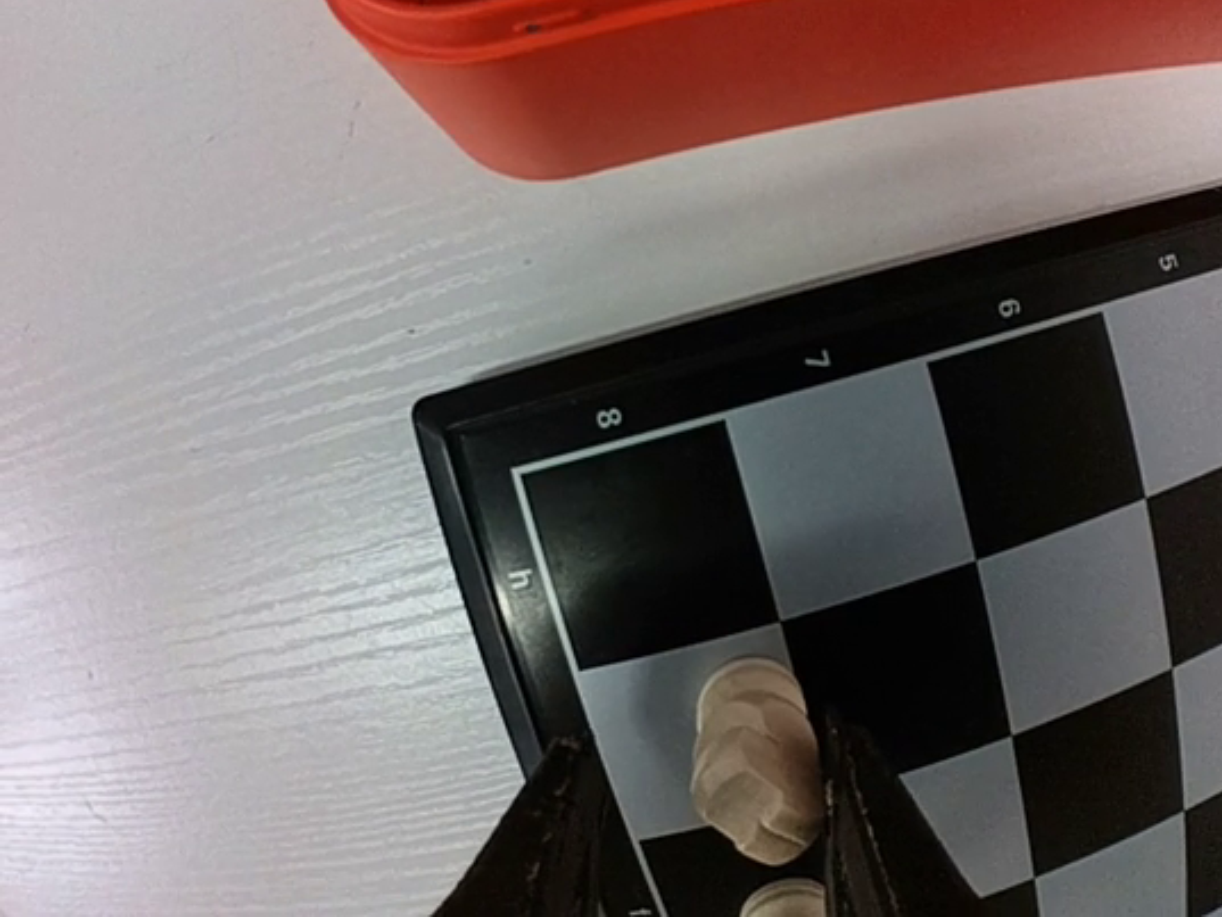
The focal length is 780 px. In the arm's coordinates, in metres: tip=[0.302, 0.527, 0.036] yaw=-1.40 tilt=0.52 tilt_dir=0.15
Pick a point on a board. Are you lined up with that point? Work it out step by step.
Board: pixel (1070, 394)
Where the gripper would land: (706, 770)
Gap right in the picture ≈ 0.058 m
Gap up in the picture ≈ 0.048 m
Picture right, in the arm's axes = (cos(yaw), sin(yaw)) = (cos(-1.40), sin(-1.40)) = (0.170, -0.985)
Picture up, in the arm's axes = (-sin(yaw), cos(yaw)) = (0.985, 0.170)
Move = gap right × picture right + gap up × picture up = 0.058 × (0.170, -0.985) + 0.048 × (0.985, 0.170) = (0.057, -0.049) m
Target = tip + move = (0.302, 0.527) + (0.057, -0.049) = (0.359, 0.478) m
Length of the move = √(0.057² + (-0.049)²) = 0.075 m
Lined up (within 0.02 m)? 0.075 ≥ 0.02, so no
